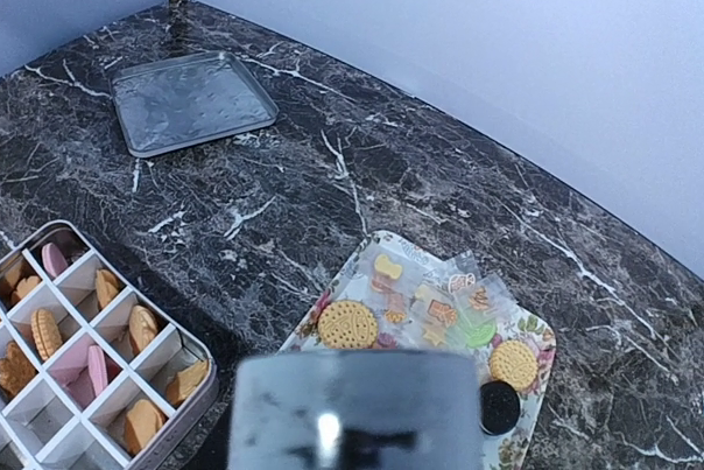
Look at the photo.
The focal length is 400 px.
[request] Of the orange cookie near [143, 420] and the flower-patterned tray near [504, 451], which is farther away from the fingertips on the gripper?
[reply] The flower-patterned tray
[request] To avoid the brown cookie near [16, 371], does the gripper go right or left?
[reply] Right
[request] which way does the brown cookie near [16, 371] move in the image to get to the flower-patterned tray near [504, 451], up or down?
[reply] Down
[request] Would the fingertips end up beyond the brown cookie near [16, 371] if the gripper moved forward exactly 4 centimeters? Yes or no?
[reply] No
